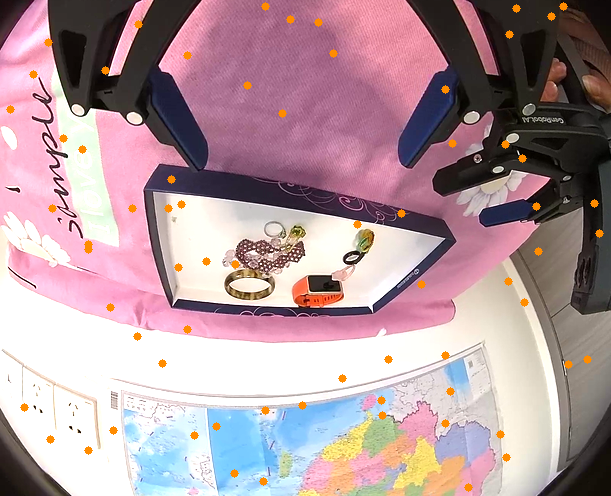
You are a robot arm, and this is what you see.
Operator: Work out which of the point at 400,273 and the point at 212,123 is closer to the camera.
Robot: point at 212,123
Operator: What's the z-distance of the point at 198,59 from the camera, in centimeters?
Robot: 9.2
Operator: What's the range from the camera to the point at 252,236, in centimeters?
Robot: 22.0
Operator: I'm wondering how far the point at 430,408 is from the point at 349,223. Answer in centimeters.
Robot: 47.7
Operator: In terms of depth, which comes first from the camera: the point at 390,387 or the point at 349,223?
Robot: point at 349,223
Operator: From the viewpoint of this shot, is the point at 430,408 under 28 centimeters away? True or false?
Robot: False
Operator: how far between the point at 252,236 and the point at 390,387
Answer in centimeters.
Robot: 40.2
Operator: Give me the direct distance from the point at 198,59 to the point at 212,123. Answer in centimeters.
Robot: 4.5
